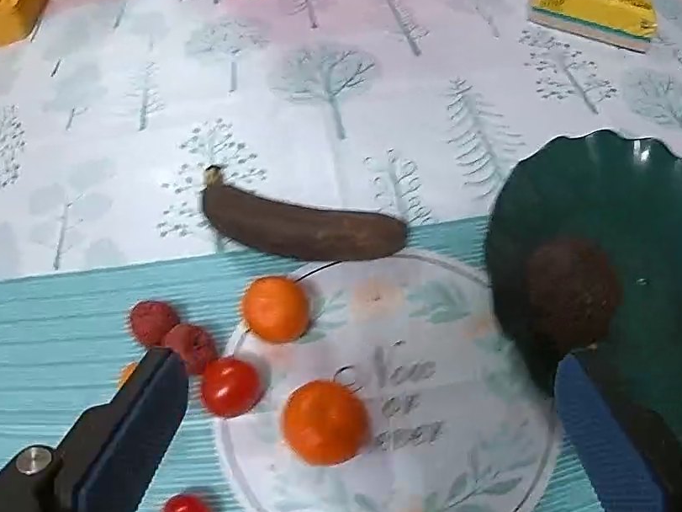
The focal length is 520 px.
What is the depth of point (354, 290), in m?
0.318
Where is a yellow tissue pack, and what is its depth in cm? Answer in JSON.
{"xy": [592, 0], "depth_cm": 44.6}
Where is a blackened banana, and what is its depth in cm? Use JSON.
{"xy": [306, 227], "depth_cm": 30.8}
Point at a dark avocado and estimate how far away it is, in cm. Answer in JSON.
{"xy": [571, 295], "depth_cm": 25.7}
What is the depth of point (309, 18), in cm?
48.7
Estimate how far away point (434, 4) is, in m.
0.504
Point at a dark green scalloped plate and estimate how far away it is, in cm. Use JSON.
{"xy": [621, 160], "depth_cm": 35.9}
